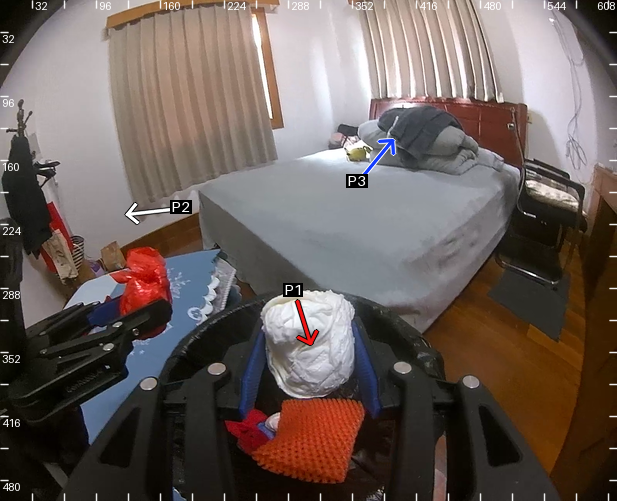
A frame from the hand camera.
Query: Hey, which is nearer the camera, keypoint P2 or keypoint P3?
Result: Keypoint P3
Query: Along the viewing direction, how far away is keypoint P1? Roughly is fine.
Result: 10 cm
